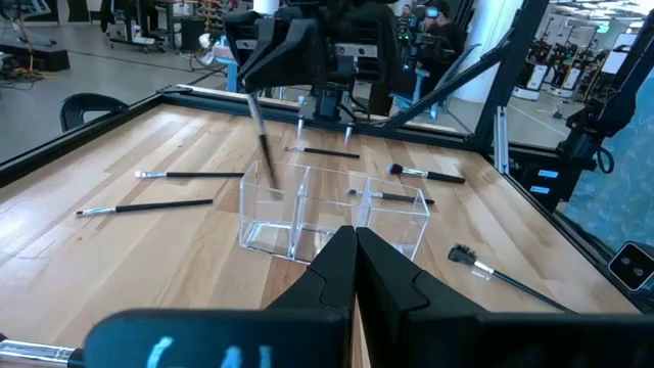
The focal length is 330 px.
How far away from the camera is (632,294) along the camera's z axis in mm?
369

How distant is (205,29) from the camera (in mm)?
3796

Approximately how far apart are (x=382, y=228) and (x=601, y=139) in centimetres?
66.6

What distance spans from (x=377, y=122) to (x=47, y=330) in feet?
2.174

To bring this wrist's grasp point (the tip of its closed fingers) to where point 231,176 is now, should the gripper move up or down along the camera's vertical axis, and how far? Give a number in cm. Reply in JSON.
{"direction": "up", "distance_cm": 3.6}

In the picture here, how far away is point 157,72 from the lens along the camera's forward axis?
153.63 inches

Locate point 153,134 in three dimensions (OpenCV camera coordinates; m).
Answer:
(-0.305, -0.093, 0.572)

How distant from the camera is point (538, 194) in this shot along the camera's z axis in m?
0.800

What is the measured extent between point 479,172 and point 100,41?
5634mm

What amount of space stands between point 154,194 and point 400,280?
41.4 cm

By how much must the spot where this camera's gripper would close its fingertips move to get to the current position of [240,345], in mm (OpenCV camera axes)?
(-20, -2, -74)

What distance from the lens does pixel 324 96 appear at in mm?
720

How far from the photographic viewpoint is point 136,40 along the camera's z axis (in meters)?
4.375

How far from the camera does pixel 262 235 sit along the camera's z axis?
37.3cm

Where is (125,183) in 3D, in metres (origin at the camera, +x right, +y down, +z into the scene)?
(-0.261, -0.005, 0.421)

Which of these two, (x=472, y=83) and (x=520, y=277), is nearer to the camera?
(x=520, y=277)

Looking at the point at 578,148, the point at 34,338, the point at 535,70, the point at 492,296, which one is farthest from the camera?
the point at 535,70

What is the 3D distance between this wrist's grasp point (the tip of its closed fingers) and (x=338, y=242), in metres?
0.021

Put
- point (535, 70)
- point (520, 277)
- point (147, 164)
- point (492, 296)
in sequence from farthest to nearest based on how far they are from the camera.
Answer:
1. point (535, 70)
2. point (147, 164)
3. point (520, 277)
4. point (492, 296)

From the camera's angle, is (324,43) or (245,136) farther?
(245,136)

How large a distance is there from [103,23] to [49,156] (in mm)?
5177

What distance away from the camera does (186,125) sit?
63.1cm

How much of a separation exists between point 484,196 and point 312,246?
1.129 feet

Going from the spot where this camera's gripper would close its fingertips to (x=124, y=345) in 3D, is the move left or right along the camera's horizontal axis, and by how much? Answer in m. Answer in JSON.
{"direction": "left", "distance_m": 0.032}

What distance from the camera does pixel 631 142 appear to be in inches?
88.21

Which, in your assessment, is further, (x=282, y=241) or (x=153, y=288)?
(x=282, y=241)

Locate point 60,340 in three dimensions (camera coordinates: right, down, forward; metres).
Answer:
(-0.190, 0.108, 0.231)
